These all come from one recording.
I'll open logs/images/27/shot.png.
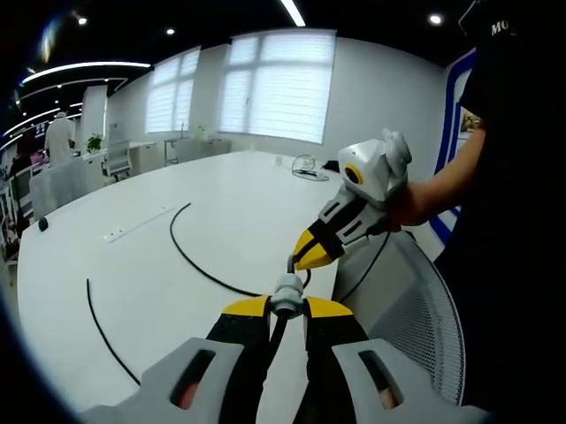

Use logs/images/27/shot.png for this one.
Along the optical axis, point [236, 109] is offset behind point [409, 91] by 0.99 metres.
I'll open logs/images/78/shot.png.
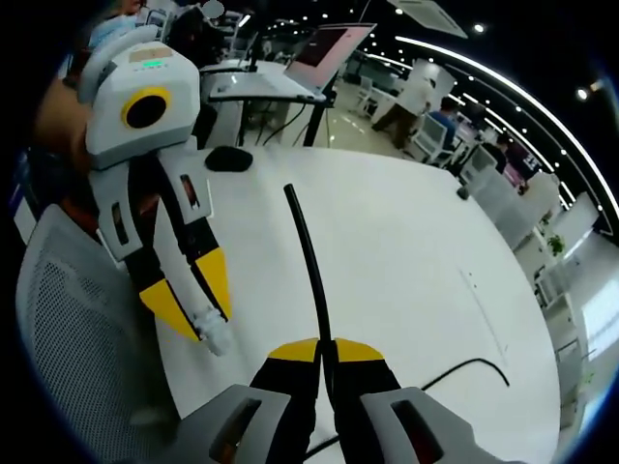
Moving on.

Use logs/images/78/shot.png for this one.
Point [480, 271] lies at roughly 0.44 metres from the camera.
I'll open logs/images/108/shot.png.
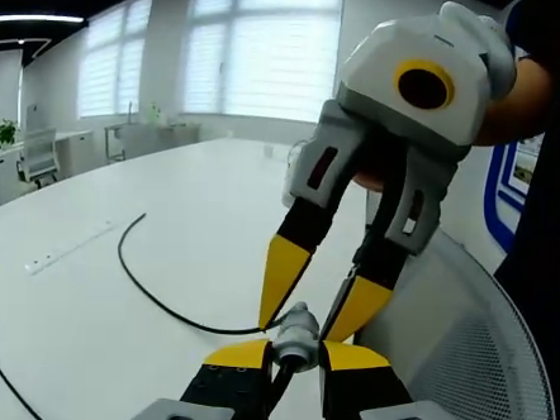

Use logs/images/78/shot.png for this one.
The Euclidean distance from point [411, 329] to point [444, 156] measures 2.83 metres.
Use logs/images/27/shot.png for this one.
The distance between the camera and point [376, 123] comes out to 2.04 metres.
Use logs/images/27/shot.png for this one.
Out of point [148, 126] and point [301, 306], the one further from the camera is point [148, 126].
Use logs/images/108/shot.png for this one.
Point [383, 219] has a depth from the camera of 0.14 metres.
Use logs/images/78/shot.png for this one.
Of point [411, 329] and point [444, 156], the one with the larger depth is point [444, 156].
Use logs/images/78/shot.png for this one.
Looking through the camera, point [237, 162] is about 0.37 metres away.
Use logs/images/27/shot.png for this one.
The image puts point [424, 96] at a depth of 1.61 metres.
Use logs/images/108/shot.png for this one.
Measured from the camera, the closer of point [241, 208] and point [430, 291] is point [430, 291].
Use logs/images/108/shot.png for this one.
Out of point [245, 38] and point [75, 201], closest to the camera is point [75, 201].
